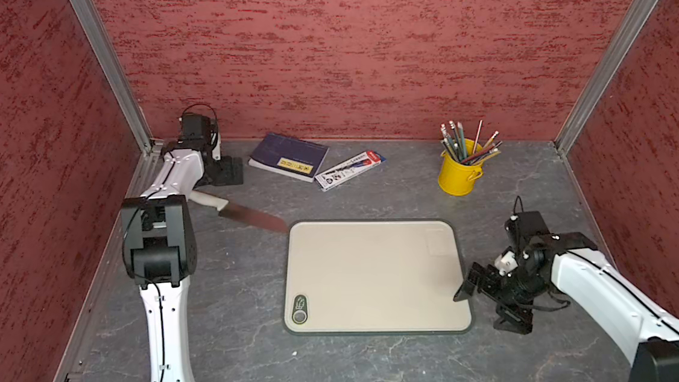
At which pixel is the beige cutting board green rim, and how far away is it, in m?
(342, 277), 0.959 m
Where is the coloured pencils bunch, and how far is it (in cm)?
(453, 139), 107.2 cm
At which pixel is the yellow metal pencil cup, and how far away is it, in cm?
(457, 178), 107.1 cm
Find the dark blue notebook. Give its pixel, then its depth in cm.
(299, 159), 117.9 cm
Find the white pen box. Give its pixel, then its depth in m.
(360, 163), 1.169 m
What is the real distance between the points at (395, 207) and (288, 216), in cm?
26.8
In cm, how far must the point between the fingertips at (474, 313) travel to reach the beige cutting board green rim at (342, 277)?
28.2
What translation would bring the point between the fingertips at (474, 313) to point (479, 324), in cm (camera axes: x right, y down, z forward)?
2.8, 4.0, 5.4
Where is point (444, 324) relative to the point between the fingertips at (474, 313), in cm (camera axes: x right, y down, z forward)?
-4.4, 3.8, 5.2
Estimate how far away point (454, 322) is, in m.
0.896
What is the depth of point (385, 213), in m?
1.083
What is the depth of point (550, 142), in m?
1.247
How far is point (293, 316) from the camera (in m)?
0.907
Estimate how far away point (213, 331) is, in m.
0.892
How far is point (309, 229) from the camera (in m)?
1.051
